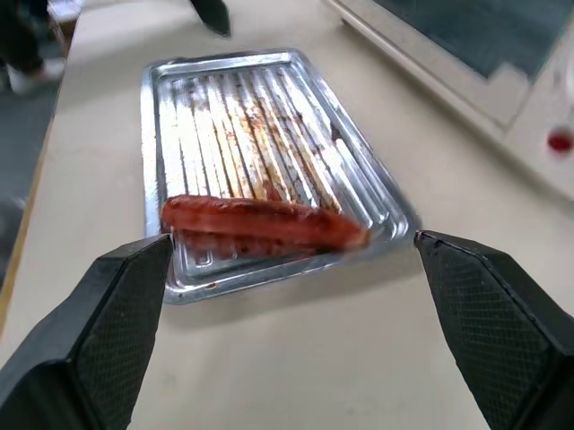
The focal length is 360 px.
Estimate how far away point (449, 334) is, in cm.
8.3
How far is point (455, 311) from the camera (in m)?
0.08
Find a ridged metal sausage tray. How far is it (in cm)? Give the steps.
Position in the image: (234, 121)
Opposite edges: (145, 189), (362, 136)
Apparent size = sqrt((362 - 145)^2 + (189 - 136)^2) = 223 px
Physical size ≈ 15.3 cm
Distance = focal length * physical size / apparent size = 360 * 15.3 / 223 = 24.7 cm
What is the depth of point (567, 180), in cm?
18.9
